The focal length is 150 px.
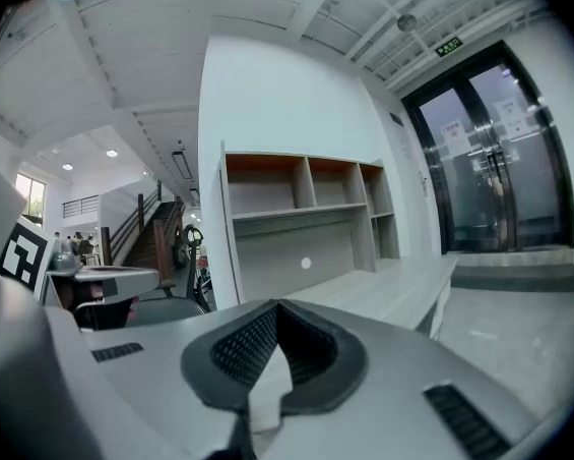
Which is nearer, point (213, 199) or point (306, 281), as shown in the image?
point (213, 199)

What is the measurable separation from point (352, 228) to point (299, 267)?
1.148 feet

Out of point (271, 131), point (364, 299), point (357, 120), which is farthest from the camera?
point (357, 120)

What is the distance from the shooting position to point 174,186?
3.512 metres

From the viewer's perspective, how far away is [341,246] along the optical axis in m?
0.754

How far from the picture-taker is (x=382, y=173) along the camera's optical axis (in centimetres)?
77.7

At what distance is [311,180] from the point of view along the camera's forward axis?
1.790 ft

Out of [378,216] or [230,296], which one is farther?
[378,216]

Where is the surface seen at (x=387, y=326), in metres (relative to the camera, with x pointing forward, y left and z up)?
(0.064, -0.052, -0.049)

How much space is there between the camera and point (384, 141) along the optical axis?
1063mm

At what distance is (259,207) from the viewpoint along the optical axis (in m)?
0.586

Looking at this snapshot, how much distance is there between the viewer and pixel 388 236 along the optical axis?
811mm

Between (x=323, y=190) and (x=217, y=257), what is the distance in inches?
21.82

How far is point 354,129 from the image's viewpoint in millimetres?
897

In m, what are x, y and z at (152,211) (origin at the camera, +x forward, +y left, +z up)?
(3.993, 4.375, 0.602)

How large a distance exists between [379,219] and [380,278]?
1.277ft

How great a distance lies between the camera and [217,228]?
20.66 inches

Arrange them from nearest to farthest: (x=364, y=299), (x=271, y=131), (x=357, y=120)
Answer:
(x=364, y=299)
(x=271, y=131)
(x=357, y=120)

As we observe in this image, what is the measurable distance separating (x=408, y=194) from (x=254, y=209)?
143.2 centimetres

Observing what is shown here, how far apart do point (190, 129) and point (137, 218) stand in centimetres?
333.8

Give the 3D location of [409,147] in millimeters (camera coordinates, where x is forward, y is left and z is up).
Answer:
(1427, -1470, 967)

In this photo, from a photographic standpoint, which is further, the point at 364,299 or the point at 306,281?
the point at 306,281

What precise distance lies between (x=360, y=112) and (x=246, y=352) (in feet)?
4.775
